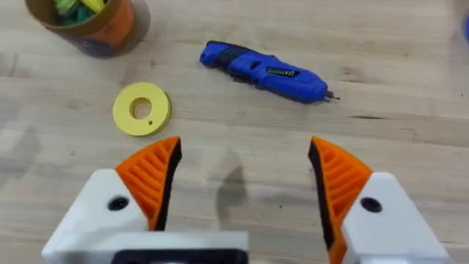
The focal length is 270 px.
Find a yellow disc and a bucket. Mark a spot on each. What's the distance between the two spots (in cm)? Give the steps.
Yellow disc: at (147, 125), depth ~ 42.0 cm
Bucket: at (100, 36), depth ~ 40.9 cm
Difference across the image ~ 15.3 cm
Depth difference = 42.0 - 40.9 = 1.1 cm
Distance = sqrt(difference across the image**2 + depth difference**2) = sqrt(15.3**2 + 1.1**2) = 15.3 cm
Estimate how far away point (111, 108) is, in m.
0.446
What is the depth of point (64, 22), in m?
0.432
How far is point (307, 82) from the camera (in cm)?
40.1
